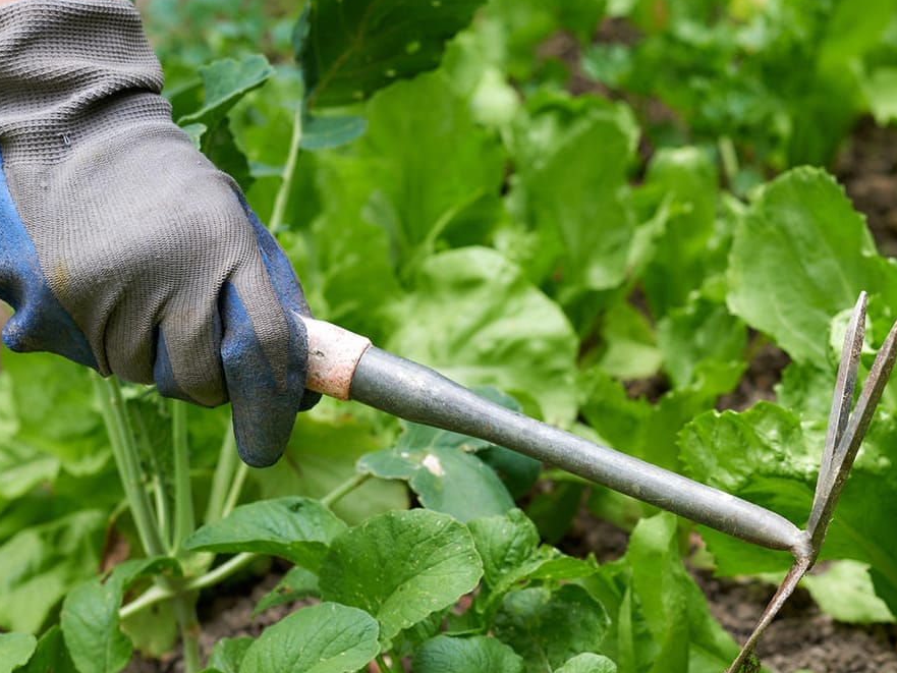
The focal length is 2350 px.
what's the real distance the curved metal tine at <854, 438> to the tool shaft at <560, 450>
1: 11.8 centimeters 2: 17.9 centimeters
1

Estimate how far from the lens the curved metal tine at <854, 438> is.
1: 89.2 centimeters 2: 58.9 centimeters
1

distance from camera to the tool shaft?
1: 167.6 centimeters 2: 92.2 centimeters
2

